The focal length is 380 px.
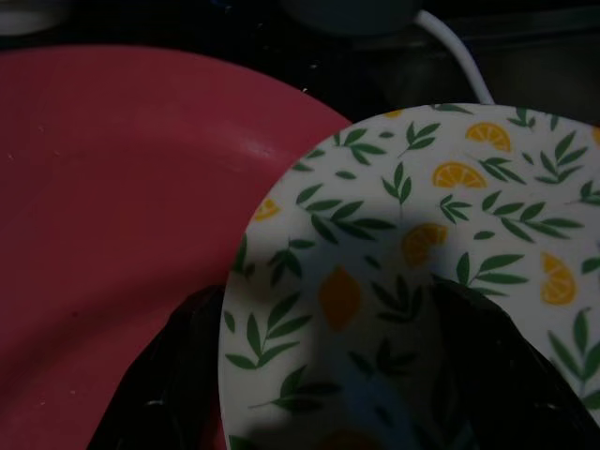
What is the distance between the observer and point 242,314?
93 mm

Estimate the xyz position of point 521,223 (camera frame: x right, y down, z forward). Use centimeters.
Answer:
(7.0, 0.1, 12.4)

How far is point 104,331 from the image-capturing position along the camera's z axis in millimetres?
109

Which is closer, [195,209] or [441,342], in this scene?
[441,342]

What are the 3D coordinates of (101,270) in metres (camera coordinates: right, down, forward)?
(-0.064, 0.015, 0.118)

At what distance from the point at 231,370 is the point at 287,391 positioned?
0.014 meters

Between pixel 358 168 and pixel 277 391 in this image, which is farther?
pixel 358 168

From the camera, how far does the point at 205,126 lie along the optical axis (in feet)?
0.491

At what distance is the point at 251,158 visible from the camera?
14.8cm

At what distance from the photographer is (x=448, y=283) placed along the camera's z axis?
0.105 metres

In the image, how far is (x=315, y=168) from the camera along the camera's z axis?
11.5cm

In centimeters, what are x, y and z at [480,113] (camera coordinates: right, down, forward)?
(6.2, -3.9, 13.6)

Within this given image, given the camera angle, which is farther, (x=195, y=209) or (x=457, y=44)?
(x=457, y=44)

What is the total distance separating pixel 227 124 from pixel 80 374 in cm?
9.8

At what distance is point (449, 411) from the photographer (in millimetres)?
90

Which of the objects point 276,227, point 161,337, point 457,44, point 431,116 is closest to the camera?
point 161,337

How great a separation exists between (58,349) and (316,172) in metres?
0.090

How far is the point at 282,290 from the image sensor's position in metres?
0.098

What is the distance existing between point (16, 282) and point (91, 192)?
0.119 ft

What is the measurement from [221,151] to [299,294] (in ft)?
0.246

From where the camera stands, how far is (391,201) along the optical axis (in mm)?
118

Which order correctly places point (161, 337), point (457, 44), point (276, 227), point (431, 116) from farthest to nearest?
point (457, 44) > point (431, 116) > point (276, 227) > point (161, 337)

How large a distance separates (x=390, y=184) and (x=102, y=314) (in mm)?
96
